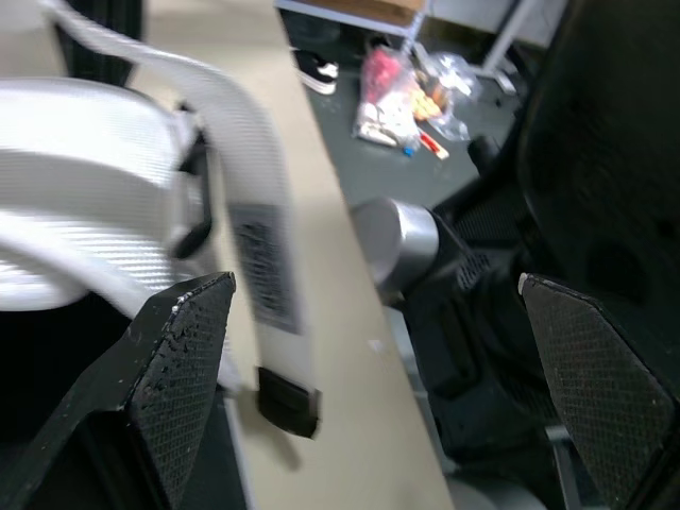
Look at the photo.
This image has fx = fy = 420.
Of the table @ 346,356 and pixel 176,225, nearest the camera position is pixel 176,225.
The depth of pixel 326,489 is 0.13 meters.
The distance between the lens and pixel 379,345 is 0.16 meters.
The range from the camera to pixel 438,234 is 0.36 meters.
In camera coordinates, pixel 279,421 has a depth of 0.13 meters.
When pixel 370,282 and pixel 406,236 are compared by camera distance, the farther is pixel 406,236.
